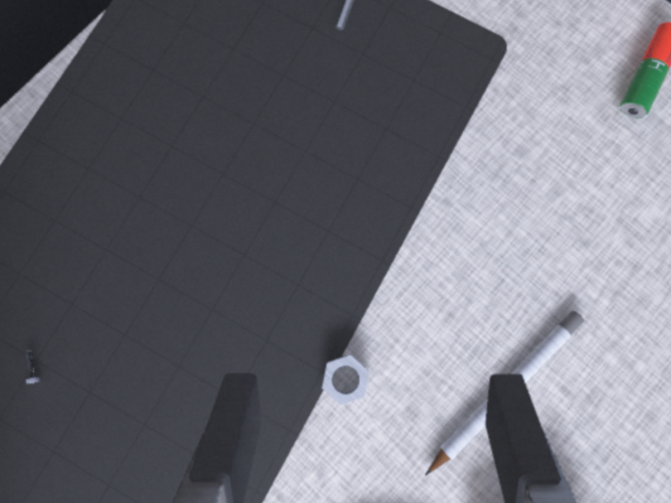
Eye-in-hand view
From the viewpoint of this photo, the pen seen at (525,368) is 345 mm away.
A string stretched from the battery seen at (652,69) to the nut seen at (338,393) would measure 289 mm.
The distance between the lens and point (106,332) is 364 mm.
The distance between the lens and the battery seen at (652,69) is 361 mm.
